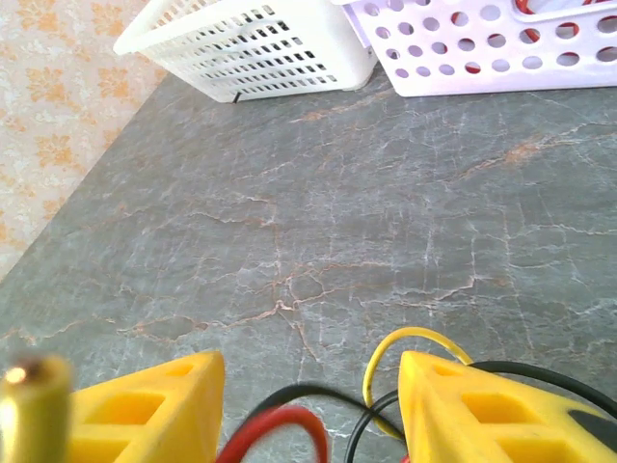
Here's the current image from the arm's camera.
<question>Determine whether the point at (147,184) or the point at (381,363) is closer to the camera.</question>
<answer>point at (381,363)</answer>
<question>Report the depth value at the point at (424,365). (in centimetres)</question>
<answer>8.1</answer>
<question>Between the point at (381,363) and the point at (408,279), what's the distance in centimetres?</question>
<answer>4.2</answer>
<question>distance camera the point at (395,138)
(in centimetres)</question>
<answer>24.0</answer>
